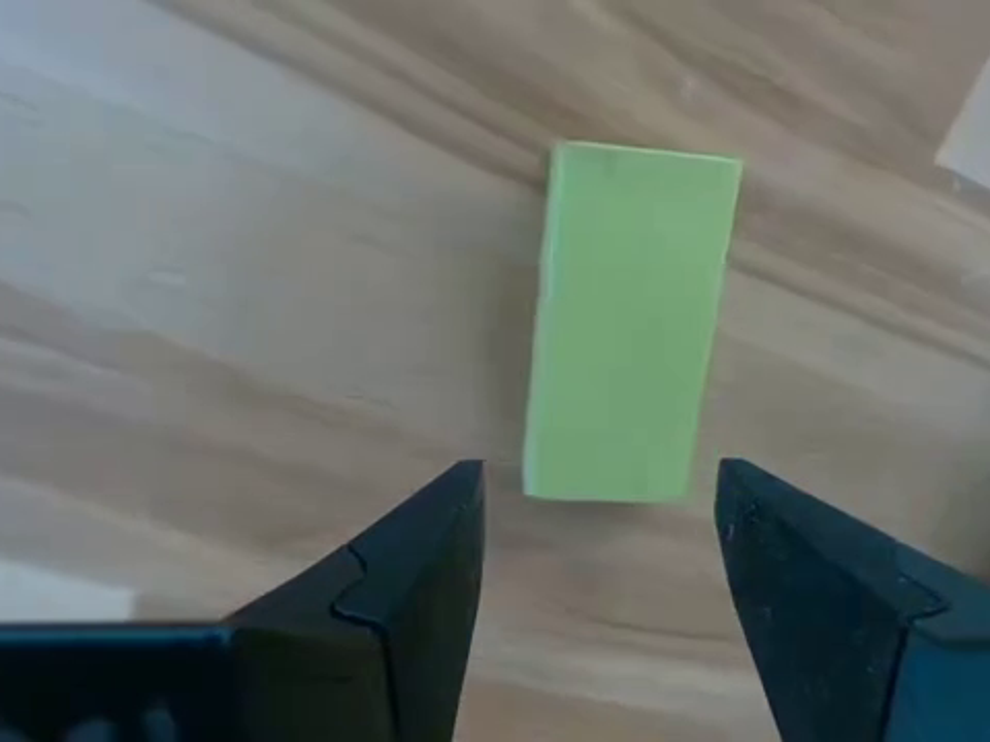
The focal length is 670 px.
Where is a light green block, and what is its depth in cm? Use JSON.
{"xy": [640, 205], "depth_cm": 10.8}
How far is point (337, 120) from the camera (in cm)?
11.6
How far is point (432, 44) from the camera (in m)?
0.114
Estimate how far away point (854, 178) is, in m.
0.129
